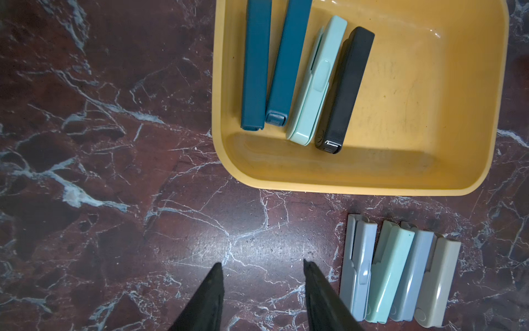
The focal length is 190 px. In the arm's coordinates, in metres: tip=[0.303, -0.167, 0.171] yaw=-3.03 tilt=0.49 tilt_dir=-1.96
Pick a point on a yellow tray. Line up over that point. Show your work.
Yellow tray: at (421, 136)
Going straight down, the gripper lands at: (235, 200)
Error right in the image ~ 0.299 m
Error up in the image ~ 0.084 m
Image right, in the arm's axes = (cos(yaw), sin(yaw)) = (cos(-3.03), sin(-3.03)) = (-0.994, -0.111)
Image up, in the arm's axes = (-sin(yaw), cos(yaw)) = (0.111, -0.994)
Move = error right * image right + error up * image up = 0.299 * (-0.994, -0.111) + 0.084 * (0.111, -0.994) = (-0.288, -0.117) m
New position = tip + move = (0.303, -0.167) + (-0.288, -0.117) = (0.015, -0.284) m
Length of the move = sqrt((-0.288)**2 + (-0.117)**2) = 0.311 m
Lined up before the move (within 0.02 m)? 0.311 >= 0.02, so no
